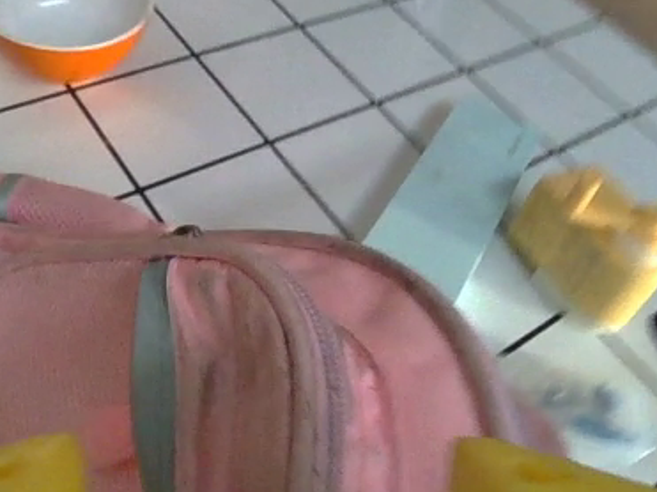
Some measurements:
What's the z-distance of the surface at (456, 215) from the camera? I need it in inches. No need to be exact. 18 in
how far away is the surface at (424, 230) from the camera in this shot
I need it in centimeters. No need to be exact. 44 cm
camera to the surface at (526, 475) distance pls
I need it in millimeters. 83 mm
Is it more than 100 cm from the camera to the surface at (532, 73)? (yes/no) no
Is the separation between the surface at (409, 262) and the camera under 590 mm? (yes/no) yes
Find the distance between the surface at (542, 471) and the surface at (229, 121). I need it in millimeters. 425 mm
